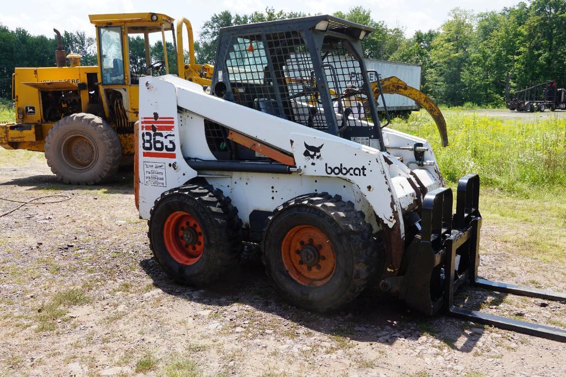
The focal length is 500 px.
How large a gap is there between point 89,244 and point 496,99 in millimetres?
50554

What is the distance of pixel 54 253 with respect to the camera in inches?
225

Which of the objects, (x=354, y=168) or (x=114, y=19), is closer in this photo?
(x=354, y=168)

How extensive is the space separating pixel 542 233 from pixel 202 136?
14.6 ft

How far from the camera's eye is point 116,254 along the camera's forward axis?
5715mm

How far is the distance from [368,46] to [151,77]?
5935 cm

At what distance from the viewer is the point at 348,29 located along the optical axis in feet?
16.2

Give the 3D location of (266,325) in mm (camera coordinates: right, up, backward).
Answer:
(-130, -1071, -3924)

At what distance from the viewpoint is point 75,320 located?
4039 millimetres

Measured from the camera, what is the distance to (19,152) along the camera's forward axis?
14609mm

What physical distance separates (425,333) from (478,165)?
21.6 ft

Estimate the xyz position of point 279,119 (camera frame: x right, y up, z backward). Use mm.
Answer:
(-33, 593, -4309)

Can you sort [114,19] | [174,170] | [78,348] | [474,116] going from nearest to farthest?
[78,348]
[174,170]
[114,19]
[474,116]

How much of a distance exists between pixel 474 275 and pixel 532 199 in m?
4.18

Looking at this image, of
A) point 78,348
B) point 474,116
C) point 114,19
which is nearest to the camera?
point 78,348

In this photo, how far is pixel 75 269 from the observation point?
5.21 meters

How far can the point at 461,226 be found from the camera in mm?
4410

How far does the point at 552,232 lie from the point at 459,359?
3803 mm

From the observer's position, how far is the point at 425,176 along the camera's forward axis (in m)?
5.05

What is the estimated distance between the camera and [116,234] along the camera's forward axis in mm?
6473

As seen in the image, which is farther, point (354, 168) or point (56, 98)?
point (56, 98)

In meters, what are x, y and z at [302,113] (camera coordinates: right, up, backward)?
(0.18, 0.70, -4.68)

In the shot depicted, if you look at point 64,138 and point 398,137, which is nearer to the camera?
point 398,137
